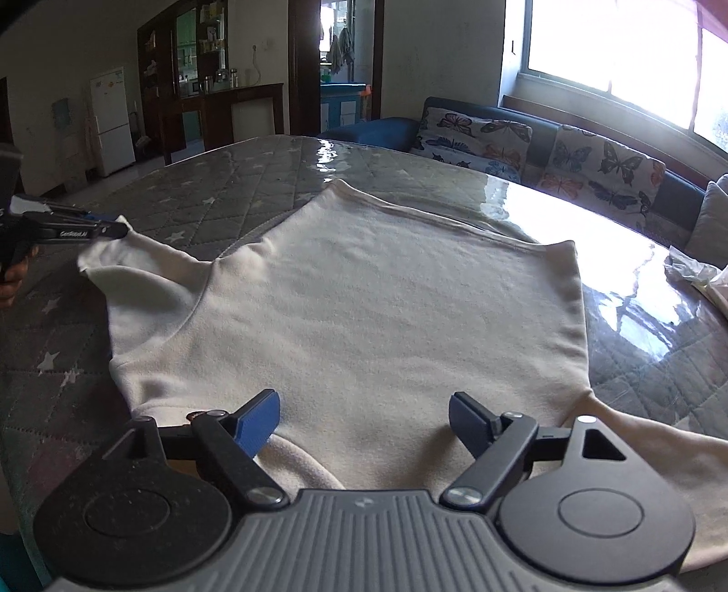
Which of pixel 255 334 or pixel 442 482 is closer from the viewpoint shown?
pixel 442 482

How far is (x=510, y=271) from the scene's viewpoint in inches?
10.79

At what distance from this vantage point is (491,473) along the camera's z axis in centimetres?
6.3

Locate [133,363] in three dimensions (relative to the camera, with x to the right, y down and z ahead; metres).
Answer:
(-0.138, 0.029, 0.168)

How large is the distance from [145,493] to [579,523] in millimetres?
80

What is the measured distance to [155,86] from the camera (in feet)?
10.32

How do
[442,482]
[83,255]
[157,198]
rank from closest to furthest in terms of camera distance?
1. [442,482]
2. [83,255]
3. [157,198]

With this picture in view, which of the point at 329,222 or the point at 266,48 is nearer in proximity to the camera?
the point at 329,222

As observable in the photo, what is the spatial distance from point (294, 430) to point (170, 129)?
4.23 meters

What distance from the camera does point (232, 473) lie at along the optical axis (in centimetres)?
6.0

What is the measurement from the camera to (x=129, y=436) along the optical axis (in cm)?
6.8

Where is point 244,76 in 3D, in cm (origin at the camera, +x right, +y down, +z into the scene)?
(-106.9, -213.3, 232.9)

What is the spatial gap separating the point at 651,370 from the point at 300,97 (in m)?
2.85

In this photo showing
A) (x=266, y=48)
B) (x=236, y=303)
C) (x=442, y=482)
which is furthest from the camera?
(x=266, y=48)

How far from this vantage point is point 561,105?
5.575 ft

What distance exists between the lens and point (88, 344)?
19.1cm

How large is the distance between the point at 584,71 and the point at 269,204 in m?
2.64

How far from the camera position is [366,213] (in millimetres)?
348

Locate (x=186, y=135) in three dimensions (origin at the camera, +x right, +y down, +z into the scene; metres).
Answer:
(-2.395, -2.436, 3.633)

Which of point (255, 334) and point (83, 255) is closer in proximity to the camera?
point (255, 334)

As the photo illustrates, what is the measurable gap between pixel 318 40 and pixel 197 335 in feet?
9.61

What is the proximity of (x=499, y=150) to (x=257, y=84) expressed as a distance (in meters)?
2.16

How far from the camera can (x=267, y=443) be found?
139mm
